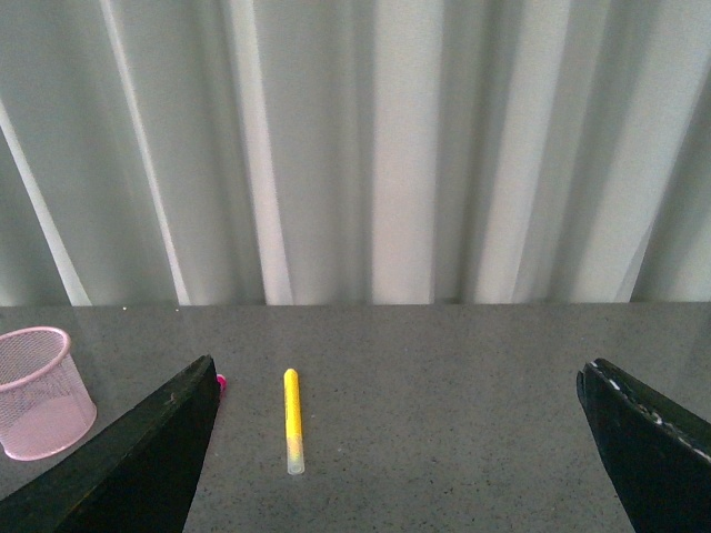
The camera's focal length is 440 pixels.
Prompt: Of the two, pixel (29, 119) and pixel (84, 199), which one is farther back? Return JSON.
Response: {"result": "pixel (84, 199)"}

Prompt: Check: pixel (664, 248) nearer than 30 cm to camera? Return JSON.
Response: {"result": false}

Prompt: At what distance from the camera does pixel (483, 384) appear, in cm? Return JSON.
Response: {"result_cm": 50.8}

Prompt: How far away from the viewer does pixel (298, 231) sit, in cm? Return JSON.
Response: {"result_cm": 61.9}

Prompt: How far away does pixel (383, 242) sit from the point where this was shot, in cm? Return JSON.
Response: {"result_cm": 63.1}

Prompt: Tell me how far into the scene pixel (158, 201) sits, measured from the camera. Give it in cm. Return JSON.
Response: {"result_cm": 57.8}

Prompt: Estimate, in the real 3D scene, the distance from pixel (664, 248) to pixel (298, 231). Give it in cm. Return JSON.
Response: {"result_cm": 54.0}

